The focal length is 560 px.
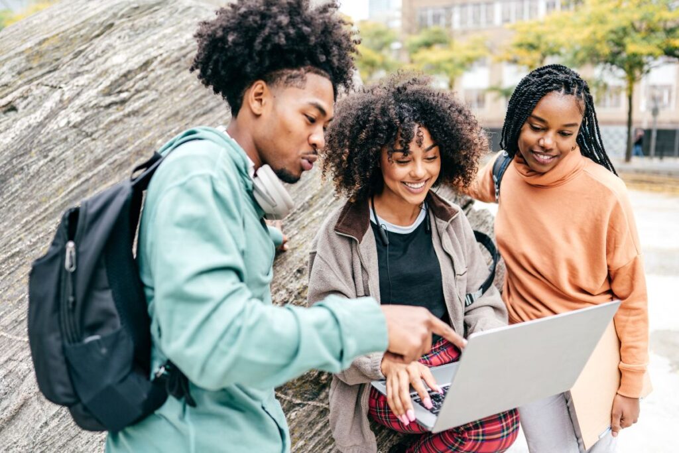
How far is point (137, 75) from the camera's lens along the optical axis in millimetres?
4094

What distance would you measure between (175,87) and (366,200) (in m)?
2.28

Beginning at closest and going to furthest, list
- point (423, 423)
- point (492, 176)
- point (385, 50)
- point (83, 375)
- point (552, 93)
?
point (83, 375)
point (423, 423)
point (552, 93)
point (492, 176)
point (385, 50)

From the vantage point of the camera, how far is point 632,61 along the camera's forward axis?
63.2ft

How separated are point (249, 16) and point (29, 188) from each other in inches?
104

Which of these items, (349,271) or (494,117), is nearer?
(349,271)

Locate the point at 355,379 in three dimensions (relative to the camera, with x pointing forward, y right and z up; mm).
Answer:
(2234, 65, -610)

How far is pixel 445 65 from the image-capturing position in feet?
99.9

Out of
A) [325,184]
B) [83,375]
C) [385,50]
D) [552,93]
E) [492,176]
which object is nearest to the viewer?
[83,375]

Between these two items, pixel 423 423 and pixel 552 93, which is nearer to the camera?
pixel 423 423

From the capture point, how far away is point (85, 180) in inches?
147

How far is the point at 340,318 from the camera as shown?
50.1 inches

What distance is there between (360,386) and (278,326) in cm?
123

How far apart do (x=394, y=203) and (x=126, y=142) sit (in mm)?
2259

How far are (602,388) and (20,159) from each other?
3707 mm

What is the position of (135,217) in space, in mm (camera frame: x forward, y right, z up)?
(1449, -527, 24)

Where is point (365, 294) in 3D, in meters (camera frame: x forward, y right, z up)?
(2.30, 0.10, -0.28)

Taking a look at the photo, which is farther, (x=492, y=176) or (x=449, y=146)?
(x=492, y=176)

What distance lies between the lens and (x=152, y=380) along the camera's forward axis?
138 centimetres

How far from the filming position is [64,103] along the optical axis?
12.9 feet

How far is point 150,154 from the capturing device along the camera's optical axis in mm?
3826

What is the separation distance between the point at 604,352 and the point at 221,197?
79.7 inches

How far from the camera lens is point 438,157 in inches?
98.1
